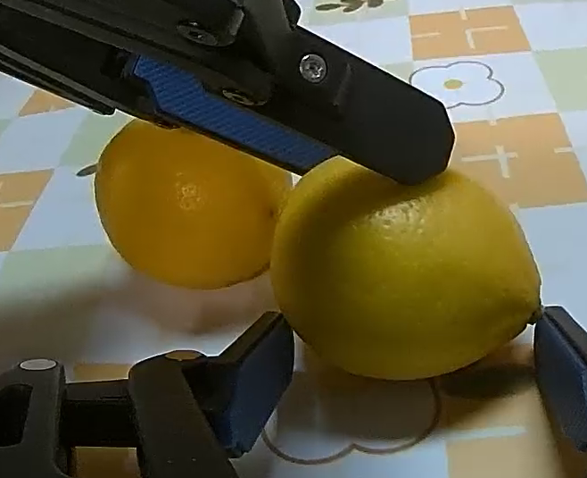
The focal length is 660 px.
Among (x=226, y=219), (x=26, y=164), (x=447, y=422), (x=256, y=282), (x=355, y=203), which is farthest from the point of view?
(x=26, y=164)

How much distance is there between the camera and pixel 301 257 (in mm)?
134

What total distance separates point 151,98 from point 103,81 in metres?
0.013

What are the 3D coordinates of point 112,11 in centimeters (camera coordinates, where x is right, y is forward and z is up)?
(-2.6, 8.8, 3.1)

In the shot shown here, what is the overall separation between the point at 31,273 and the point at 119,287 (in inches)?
1.74

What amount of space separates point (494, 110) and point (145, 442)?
20.9 cm

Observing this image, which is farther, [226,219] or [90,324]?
[90,324]

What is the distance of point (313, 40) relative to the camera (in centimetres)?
11.1

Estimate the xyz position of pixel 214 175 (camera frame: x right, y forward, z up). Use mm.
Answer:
(-22, 180, 17)

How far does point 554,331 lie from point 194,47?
8.5cm

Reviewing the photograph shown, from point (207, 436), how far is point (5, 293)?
0.183 meters

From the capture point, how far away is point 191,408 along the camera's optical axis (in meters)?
0.088

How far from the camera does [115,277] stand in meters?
0.227

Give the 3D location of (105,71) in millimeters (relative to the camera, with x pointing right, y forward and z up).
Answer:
(-47, 156, 39)

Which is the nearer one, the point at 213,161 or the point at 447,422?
the point at 447,422

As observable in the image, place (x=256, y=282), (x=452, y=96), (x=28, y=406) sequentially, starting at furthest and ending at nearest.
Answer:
(x=452, y=96)
(x=256, y=282)
(x=28, y=406)

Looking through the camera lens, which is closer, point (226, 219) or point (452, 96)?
point (226, 219)

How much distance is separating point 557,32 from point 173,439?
0.276 m

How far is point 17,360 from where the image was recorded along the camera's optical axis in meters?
0.206

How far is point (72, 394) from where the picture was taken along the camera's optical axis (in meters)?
0.097

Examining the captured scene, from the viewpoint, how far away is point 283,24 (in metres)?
0.103

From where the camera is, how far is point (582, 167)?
0.211m

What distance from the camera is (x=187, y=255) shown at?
0.186m
